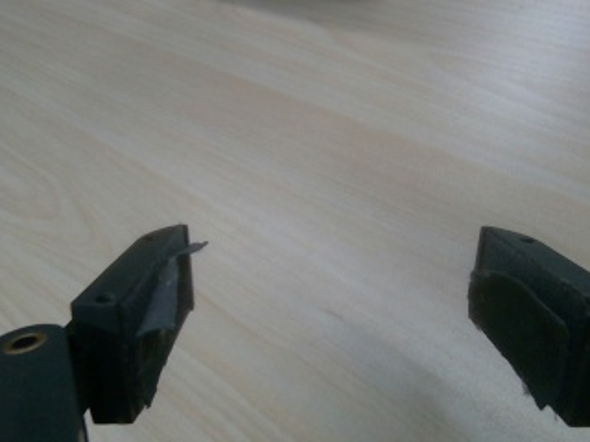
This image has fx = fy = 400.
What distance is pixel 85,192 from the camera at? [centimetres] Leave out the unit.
21.0
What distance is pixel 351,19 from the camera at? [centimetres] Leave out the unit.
26.5
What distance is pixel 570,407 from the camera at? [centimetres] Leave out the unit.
7.1
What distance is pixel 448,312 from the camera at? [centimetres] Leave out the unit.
15.2
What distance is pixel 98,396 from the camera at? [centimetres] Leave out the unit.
6.8
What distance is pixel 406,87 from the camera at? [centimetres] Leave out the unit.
22.2
